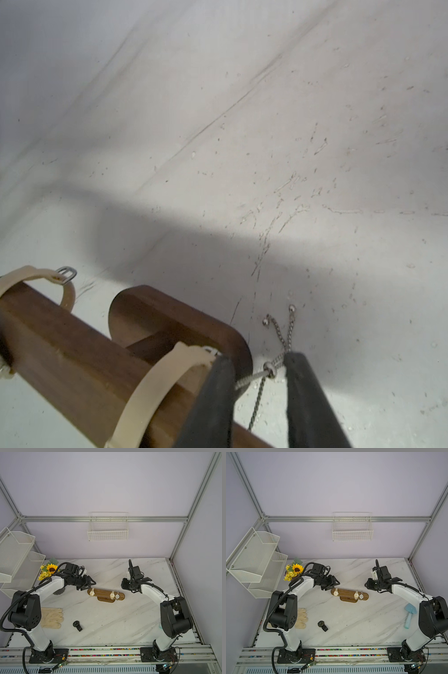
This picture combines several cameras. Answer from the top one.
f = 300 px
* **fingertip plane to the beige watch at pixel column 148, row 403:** 2.0 centimeters
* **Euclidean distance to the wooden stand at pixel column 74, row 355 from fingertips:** 12.2 centimeters
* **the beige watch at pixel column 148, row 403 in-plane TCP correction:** Left: 4.9 centimeters, down: 4.8 centimeters
